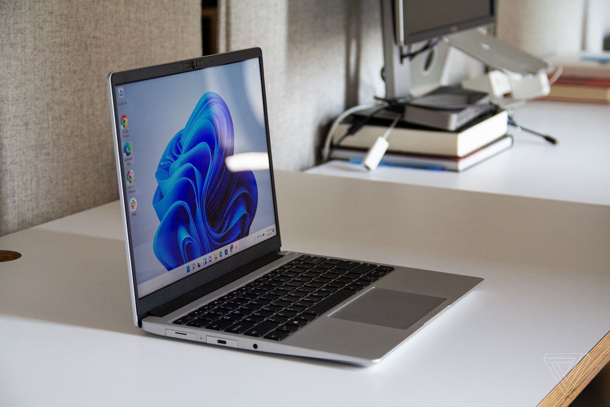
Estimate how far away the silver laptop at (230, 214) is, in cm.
120.8
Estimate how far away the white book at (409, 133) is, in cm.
197.0
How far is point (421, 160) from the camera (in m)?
1.97
